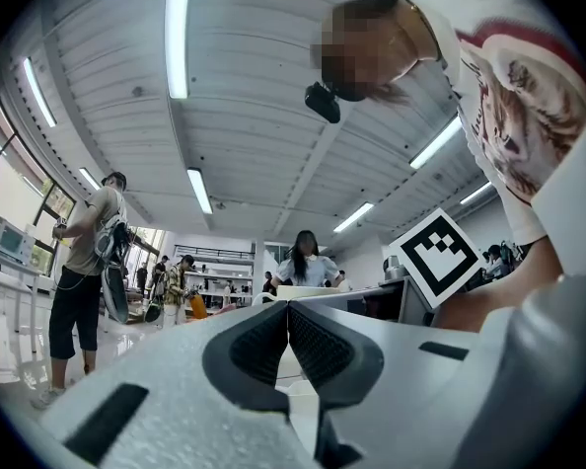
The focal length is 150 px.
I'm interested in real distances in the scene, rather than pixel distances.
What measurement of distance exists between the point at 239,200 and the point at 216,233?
1.67 metres

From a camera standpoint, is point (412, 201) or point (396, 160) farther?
point (412, 201)

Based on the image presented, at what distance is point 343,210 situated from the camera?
3.52 meters

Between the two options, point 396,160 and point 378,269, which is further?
point 378,269

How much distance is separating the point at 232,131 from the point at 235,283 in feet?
12.44

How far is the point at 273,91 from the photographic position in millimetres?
1227

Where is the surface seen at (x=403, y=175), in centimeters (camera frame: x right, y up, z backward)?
(214.9, 112.2, -238.9)

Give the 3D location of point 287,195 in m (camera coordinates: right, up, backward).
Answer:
(-0.107, 0.801, -2.946)

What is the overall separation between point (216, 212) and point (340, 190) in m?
2.90

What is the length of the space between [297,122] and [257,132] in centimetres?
53.1

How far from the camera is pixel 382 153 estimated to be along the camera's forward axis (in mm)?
1992

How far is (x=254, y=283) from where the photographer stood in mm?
3466

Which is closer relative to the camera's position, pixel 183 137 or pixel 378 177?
pixel 183 137

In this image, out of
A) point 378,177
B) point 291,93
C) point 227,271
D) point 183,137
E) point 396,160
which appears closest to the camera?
point 291,93

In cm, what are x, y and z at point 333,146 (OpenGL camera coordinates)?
(60.2, 126.7, -192.8)

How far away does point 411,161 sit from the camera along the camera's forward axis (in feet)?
5.48

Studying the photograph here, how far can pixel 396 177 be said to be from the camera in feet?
8.02

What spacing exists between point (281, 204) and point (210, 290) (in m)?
2.61

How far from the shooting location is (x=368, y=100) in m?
1.29

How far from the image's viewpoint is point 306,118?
5.103ft

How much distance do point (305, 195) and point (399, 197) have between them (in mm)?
2162

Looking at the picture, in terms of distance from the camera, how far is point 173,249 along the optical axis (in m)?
5.22

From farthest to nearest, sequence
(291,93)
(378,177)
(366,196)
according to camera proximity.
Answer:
(366,196)
(378,177)
(291,93)
